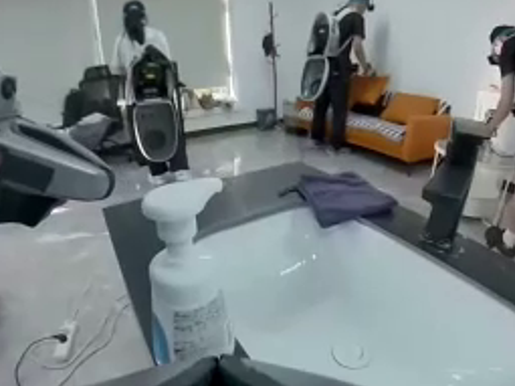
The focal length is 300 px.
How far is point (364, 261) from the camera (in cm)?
46.2
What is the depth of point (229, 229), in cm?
50.1
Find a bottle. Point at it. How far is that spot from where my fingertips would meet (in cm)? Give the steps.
Where the fingertips would meet: pixel (206, 348), depth ≈ 10.7 cm
Bottle: pixel (182, 281), depth ≈ 19.2 cm
Forward = object depth − fingertip depth = 19.2 − 10.7 = 8.5 cm
Right of the fingertips ≈ -2.0 cm
Down from the fingertips ≈ -0.3 cm
Distance = √(forward² + right² + down²) = √(8.5² + (-2.0)² + (-0.3)²) = 8.7 cm
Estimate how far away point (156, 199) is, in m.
0.185
